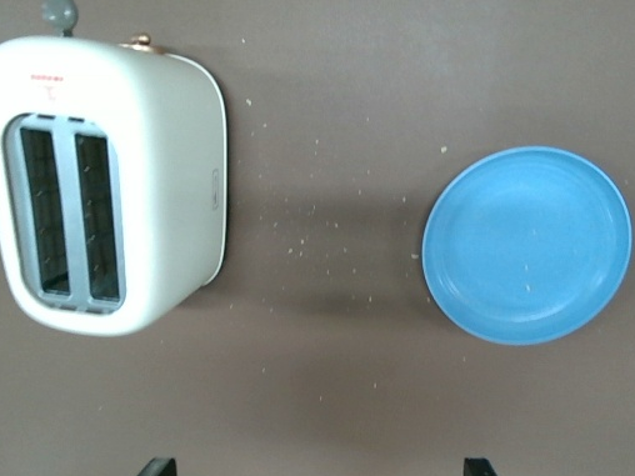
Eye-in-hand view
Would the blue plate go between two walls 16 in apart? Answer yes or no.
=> Yes.
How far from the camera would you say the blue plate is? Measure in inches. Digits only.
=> 19.0
